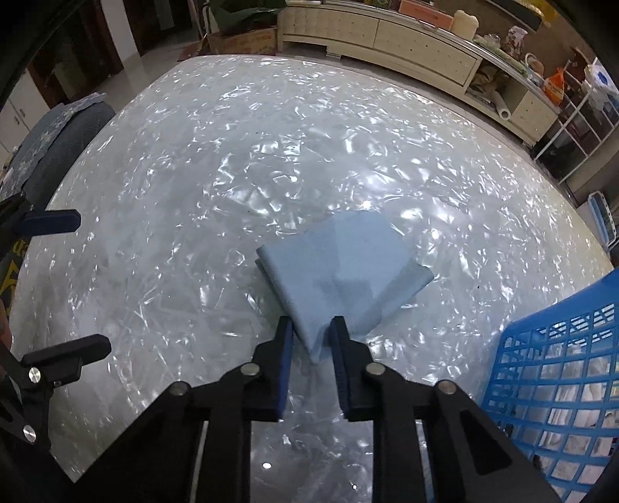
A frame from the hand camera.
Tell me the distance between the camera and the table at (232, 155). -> Around 16.5 centimeters.
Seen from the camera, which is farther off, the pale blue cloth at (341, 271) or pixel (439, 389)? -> The pale blue cloth at (341, 271).
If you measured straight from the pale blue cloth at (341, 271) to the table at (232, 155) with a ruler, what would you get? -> Around 12.3 centimeters.
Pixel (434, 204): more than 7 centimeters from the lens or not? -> Yes.
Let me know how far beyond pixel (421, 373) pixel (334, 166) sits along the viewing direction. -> Around 4.4 centimeters.
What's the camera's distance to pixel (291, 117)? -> Around 18.2 centimeters.
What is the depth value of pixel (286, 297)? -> Around 11.7 centimeters.
